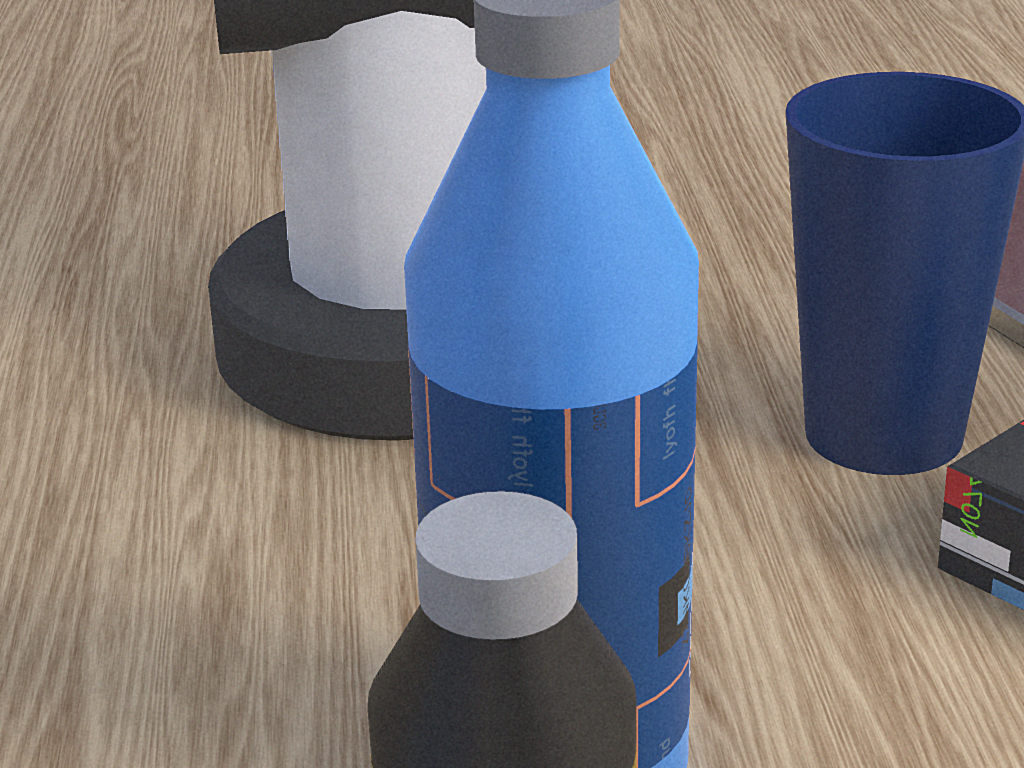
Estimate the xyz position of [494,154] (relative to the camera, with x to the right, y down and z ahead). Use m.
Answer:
(-0.004, -0.047, 0.418)

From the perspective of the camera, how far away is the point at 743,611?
1.847ft

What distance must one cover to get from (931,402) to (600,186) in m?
0.226

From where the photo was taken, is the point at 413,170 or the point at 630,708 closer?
the point at 630,708

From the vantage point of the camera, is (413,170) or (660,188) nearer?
(660,188)

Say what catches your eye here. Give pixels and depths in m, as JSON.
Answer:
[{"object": "cup", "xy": [897, 258], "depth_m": 0.581}]

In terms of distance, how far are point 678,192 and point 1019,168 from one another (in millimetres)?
248

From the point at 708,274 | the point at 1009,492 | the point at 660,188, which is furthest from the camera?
the point at 708,274

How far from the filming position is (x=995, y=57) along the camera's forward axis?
0.946 meters

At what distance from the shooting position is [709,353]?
69.7cm

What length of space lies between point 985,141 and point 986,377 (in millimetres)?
97

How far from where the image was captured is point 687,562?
470 millimetres

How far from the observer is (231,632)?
56.0cm

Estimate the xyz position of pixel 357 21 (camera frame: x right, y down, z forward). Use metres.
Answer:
(-0.046, -0.109, 0.608)

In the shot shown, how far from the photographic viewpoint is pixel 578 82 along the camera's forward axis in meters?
0.413

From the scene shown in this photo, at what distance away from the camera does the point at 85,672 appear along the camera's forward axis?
1.792 ft

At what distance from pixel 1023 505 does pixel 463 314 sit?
199 mm

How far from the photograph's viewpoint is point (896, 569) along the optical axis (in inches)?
22.80
